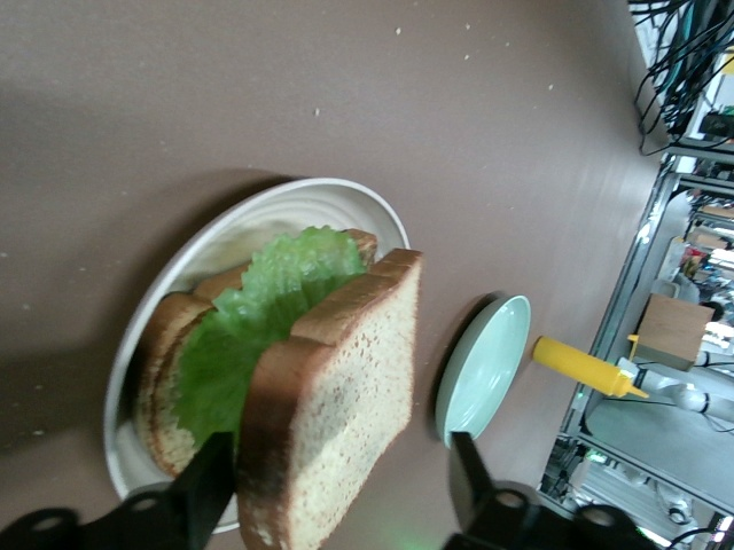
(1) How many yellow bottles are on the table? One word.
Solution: One
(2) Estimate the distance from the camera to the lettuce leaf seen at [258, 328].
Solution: 18.9 cm.
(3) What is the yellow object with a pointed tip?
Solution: A squeeze bottle
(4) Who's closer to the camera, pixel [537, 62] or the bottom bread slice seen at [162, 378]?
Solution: The bottom bread slice seen at [162, 378].
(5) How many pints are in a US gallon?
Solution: 8 pints
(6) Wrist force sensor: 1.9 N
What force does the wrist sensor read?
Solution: 1.9 N
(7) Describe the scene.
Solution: A partly assembled sandwich with bread and lettuce sits on a white plate on a brownish table, with black gripper fingers at the bottom edge of the view. A small mint green dish and a yellow squeeze bottle are nearby. The background shows a cluttered workspace with cables, metal framing and other equipment.
